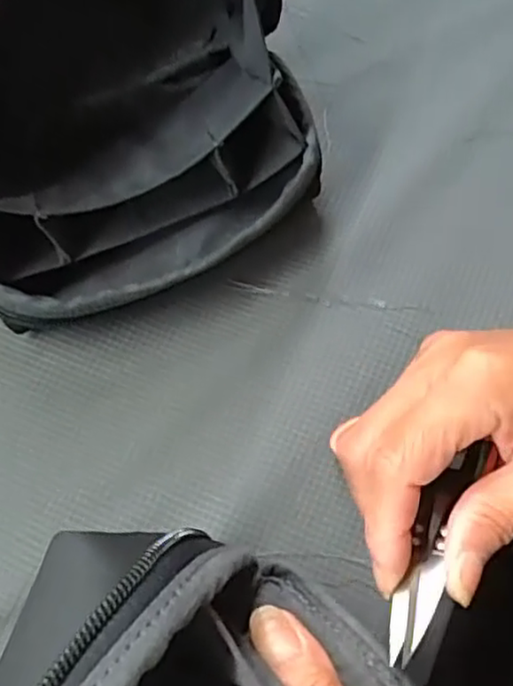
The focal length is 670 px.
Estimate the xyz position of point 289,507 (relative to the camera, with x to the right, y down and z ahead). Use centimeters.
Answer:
(1.4, 6.9, 28.5)

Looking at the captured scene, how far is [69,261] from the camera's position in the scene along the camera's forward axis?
302mm

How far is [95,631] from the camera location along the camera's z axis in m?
0.163

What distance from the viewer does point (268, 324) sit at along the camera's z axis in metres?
0.313

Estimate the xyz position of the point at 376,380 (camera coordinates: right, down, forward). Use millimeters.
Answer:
(54, 17, 299)

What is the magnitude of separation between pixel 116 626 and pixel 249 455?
135mm

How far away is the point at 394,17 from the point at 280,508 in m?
0.261

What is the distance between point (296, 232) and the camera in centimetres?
32.7

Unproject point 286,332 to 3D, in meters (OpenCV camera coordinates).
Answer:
(0.015, -0.005, 0.309)

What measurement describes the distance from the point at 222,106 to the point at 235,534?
7.10 inches

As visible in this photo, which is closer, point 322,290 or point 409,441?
point 409,441

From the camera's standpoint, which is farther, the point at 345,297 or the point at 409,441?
the point at 345,297

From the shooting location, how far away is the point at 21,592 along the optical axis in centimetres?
28.2

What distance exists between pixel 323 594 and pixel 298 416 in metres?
0.098

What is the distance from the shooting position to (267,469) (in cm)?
29.1

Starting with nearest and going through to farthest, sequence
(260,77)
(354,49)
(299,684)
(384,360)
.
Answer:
(299,684) < (260,77) < (384,360) < (354,49)

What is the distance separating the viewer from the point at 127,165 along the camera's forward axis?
29.6 cm

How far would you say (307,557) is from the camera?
278 mm

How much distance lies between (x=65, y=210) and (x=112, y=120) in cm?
5.5

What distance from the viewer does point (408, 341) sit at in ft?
0.992

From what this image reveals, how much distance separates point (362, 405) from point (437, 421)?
0.104m

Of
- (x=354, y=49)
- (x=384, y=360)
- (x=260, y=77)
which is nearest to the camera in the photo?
(x=260, y=77)

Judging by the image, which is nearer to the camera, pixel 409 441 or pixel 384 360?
pixel 409 441
